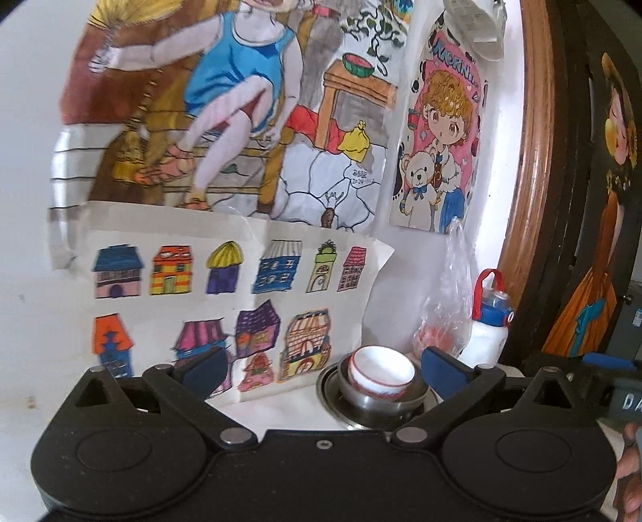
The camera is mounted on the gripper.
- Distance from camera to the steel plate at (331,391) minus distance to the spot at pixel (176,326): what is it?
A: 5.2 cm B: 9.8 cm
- B
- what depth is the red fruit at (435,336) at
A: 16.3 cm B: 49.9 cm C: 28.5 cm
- B
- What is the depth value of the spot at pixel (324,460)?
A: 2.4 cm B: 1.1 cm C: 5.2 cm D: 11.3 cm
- C
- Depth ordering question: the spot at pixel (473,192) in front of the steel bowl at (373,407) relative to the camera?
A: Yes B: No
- B
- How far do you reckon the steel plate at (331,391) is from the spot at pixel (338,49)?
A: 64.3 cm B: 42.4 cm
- B
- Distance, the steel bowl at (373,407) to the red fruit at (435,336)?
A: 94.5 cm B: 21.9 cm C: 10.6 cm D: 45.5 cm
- B
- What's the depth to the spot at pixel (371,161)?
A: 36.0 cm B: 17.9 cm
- A
